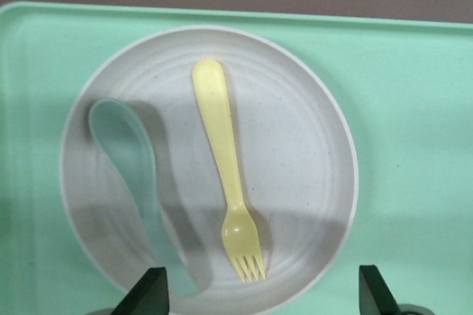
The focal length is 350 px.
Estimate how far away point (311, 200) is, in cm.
24.8
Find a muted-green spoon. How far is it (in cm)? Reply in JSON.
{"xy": [117, 129], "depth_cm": 22.9}
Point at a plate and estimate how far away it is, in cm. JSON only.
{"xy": [295, 147], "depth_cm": 24.3}
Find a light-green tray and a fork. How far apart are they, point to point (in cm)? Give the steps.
Light-green tray: pixel (435, 97), depth ≈ 23.4 cm
Fork: pixel (240, 232), depth ≈ 24.4 cm
Difference across the image ≈ 16.3 cm
Depth difference = 24.4 - 23.4 = 1.0 cm
Straight-line distance = √(difference across the image² + depth difference²) = √(16.3² + 1.0²) = 16.3 cm
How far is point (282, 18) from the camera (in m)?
0.230
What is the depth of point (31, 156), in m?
0.258
